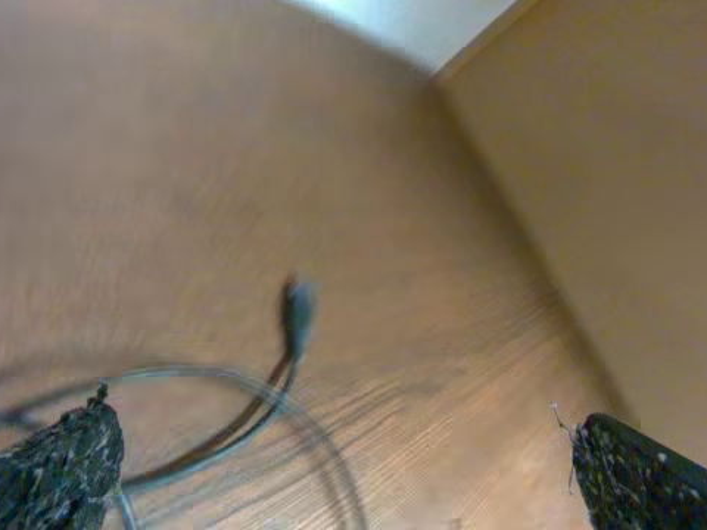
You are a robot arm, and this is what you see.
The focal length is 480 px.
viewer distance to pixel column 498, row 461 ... 35.7 centimetres
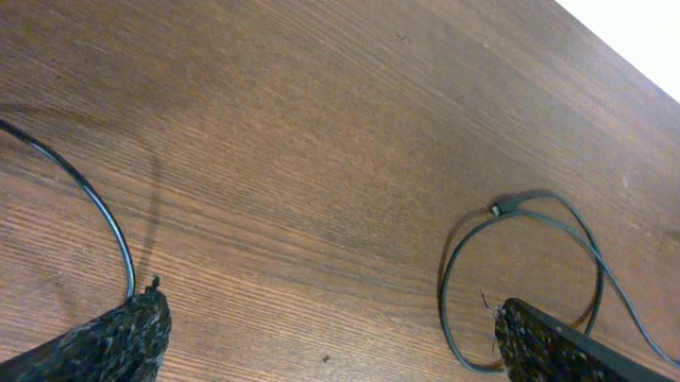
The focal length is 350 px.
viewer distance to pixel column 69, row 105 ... 18.4 centimetres
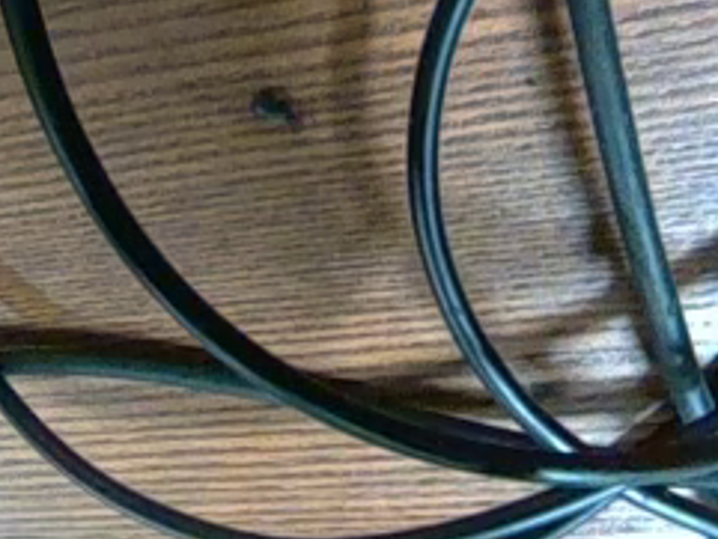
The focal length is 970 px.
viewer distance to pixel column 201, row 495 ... 14.7 centimetres
